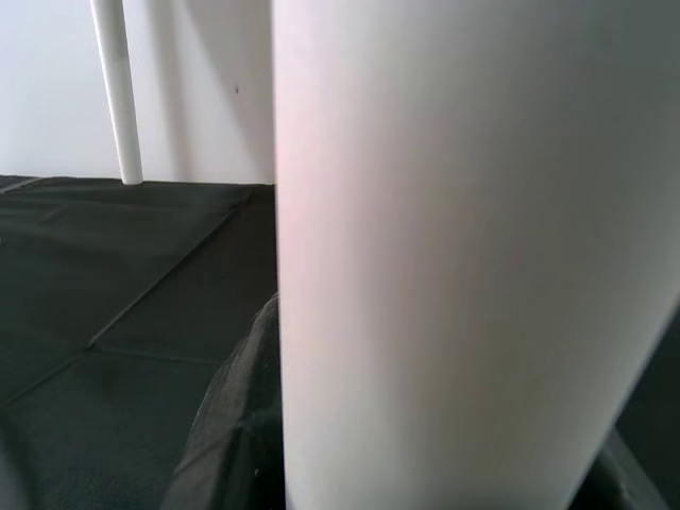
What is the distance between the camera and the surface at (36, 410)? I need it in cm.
22.7
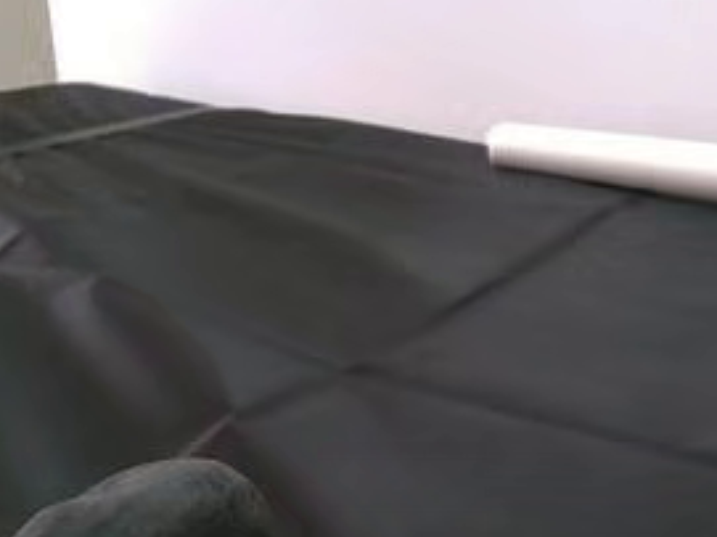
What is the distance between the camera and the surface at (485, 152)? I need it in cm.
74.1
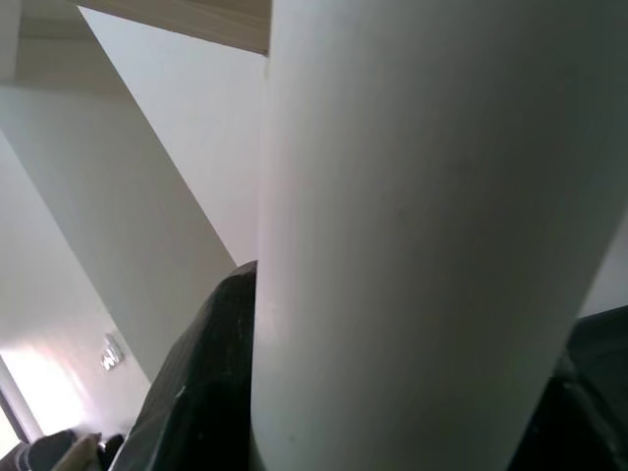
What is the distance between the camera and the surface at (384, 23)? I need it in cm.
4.9
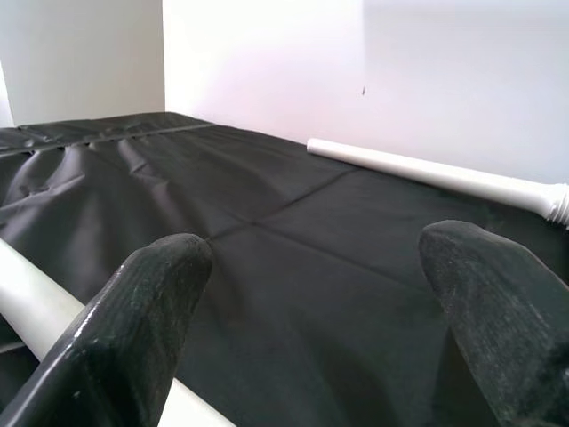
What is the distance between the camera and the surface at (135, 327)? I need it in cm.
6.1
